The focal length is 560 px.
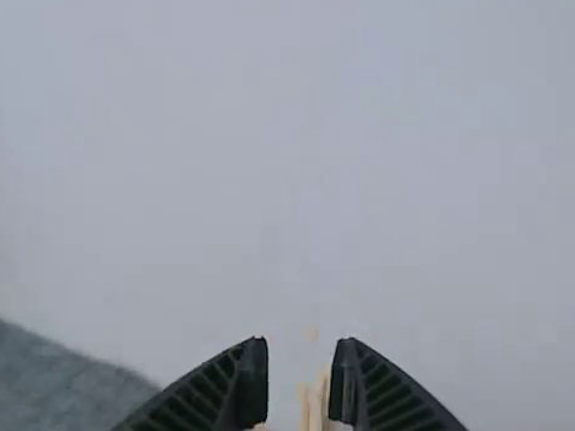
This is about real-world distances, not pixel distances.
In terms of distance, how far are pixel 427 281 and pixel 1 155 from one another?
0.32m

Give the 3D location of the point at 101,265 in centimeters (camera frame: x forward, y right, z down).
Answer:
(43.2, -14.3, 3.9)

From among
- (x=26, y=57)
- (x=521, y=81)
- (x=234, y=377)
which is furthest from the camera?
(x=26, y=57)

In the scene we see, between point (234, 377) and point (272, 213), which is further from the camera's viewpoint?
point (272, 213)

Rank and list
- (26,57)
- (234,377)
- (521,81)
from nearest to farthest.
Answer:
(234,377)
(521,81)
(26,57)

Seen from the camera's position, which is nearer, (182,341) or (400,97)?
(400,97)

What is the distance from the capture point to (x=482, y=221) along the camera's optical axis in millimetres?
309

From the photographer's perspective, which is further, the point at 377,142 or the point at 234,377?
the point at 377,142

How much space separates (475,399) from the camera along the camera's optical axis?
35.8 cm

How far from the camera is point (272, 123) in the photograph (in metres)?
0.33

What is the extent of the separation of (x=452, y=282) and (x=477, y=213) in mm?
47

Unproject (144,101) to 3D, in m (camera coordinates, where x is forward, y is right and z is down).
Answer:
(0.354, -0.089, -0.071)

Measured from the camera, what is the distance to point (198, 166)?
1.178 ft

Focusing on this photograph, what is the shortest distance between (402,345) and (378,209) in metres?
0.10

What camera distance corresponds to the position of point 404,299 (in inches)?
13.74

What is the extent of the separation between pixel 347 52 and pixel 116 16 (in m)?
0.14

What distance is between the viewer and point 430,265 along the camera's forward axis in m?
0.33

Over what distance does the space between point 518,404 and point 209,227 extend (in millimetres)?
229

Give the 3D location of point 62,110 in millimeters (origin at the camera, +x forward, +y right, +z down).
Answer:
(380, -150, -70)

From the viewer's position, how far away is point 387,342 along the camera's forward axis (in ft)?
1.21

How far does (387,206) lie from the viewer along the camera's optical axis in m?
0.33

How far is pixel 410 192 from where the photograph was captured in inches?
12.50

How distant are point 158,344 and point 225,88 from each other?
22.3 centimetres
